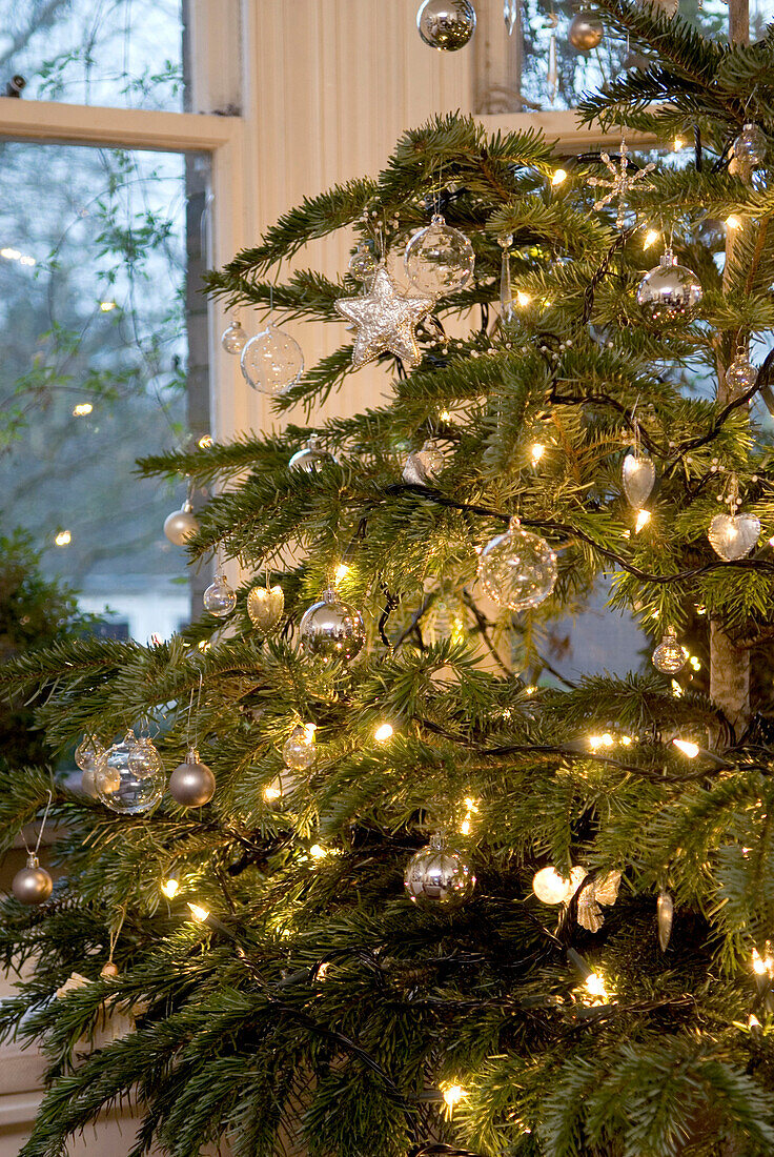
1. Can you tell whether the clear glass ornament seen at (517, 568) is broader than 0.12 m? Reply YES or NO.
NO
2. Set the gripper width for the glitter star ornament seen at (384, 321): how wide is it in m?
0.10 m
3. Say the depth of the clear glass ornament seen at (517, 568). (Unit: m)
1.40 m
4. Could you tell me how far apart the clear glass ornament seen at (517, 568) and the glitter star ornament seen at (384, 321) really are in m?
0.39 m
